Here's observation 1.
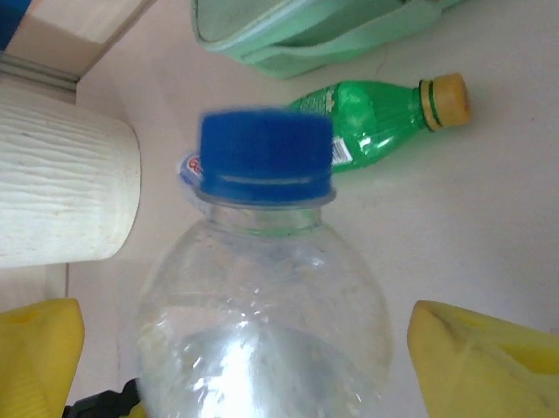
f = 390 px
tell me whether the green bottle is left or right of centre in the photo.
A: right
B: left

A: right

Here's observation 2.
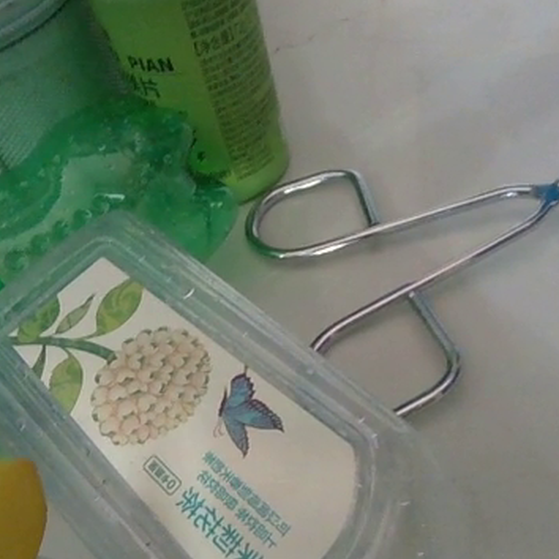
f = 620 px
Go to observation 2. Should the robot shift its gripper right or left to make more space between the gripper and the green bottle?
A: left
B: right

B: right

